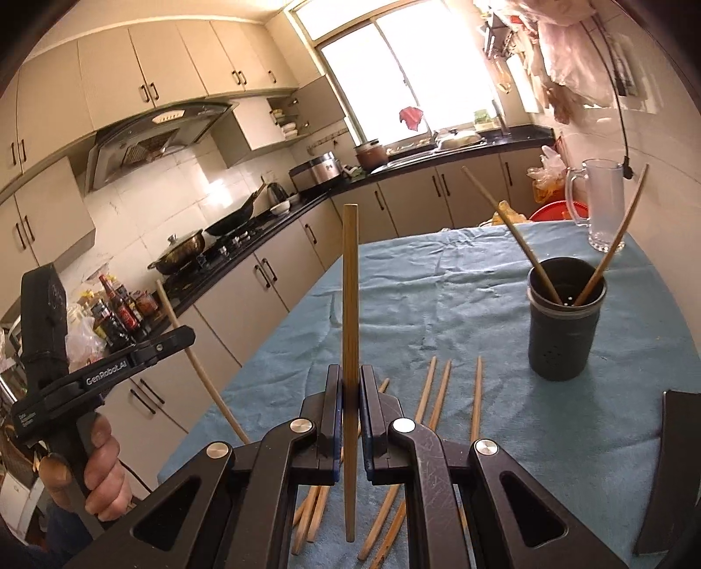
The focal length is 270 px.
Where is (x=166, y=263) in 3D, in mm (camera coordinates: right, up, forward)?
(-822, 182, 1030)

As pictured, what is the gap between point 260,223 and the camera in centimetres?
155.0

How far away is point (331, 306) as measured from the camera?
1.675ft

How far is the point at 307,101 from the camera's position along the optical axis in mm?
1743

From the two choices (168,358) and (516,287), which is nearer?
(516,287)

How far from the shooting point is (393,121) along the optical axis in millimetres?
1704

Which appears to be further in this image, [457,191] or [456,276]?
[457,191]

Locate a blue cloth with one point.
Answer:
(438, 298)

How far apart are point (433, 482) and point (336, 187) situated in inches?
70.69

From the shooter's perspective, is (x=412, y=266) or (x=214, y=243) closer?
(x=412, y=266)

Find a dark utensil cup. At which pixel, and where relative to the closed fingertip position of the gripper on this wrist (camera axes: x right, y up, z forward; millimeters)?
(563,320), offset (175, 22, 35)

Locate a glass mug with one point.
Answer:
(603, 204)

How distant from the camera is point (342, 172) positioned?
1.913 m

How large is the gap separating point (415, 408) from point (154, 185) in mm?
1717

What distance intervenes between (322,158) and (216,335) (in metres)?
1.285

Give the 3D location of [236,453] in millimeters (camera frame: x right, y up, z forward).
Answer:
(-34, -47, 70)

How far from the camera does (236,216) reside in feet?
4.245

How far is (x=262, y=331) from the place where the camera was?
121.3 centimetres

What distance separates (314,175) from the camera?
1.593 m

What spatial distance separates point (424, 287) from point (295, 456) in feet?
1.312
